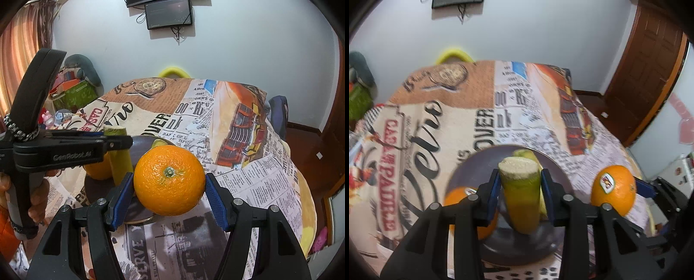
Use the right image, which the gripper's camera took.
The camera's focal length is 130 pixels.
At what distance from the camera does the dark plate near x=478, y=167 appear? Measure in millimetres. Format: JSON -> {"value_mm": 197}
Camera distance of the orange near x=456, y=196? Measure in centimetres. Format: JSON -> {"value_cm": 12.3}
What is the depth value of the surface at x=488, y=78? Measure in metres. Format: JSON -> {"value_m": 0.381}
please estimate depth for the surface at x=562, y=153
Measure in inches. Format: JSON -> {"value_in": 10.3}
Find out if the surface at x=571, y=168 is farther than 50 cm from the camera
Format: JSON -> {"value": false}
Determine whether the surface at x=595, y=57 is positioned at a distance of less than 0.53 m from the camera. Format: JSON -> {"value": false}
